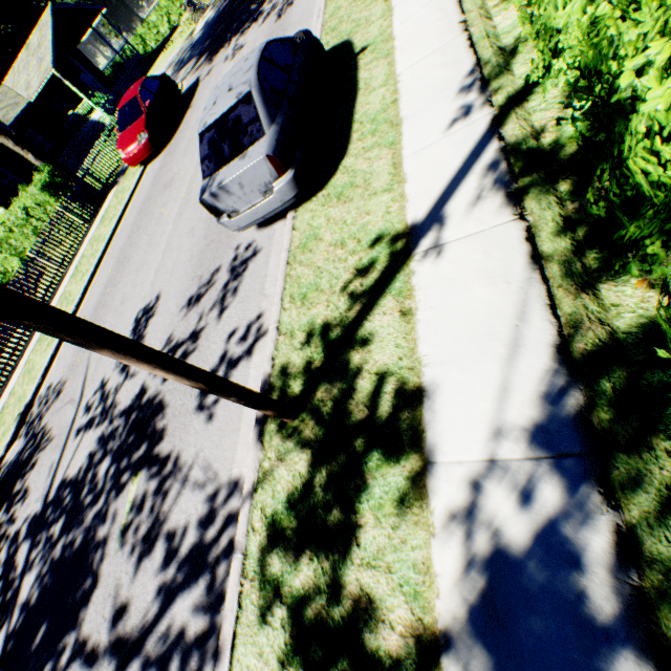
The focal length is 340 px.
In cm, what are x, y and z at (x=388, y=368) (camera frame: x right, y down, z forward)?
(53, 33, 337)

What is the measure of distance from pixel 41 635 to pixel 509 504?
6.59 m

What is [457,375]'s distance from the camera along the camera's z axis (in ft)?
9.70

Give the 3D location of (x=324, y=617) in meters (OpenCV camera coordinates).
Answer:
(-0.09, 2.27, 2.71)

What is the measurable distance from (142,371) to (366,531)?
5462mm

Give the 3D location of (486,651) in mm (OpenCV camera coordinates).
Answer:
(953, 1989, 2111)

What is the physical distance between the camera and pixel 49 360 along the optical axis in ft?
31.7

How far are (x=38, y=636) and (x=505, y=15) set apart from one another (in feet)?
36.8

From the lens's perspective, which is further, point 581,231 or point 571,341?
point 581,231

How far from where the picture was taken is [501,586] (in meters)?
2.20

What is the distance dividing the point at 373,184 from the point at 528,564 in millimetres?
4536

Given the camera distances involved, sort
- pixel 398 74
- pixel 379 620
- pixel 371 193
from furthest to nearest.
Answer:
pixel 398 74
pixel 371 193
pixel 379 620

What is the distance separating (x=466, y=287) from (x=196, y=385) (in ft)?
8.64

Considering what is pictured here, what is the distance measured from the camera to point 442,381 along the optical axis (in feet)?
9.87

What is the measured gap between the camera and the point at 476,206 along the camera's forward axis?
3631mm

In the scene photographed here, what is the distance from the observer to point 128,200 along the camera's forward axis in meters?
12.8

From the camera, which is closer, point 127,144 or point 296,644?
point 296,644

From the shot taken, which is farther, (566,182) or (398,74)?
(398,74)

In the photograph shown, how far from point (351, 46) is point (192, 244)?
219 inches

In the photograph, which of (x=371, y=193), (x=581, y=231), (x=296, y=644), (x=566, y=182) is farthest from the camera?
(x=371, y=193)

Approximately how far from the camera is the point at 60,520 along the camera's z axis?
226 inches

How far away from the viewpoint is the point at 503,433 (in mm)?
2572

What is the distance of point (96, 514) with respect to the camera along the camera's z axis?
17.2 feet
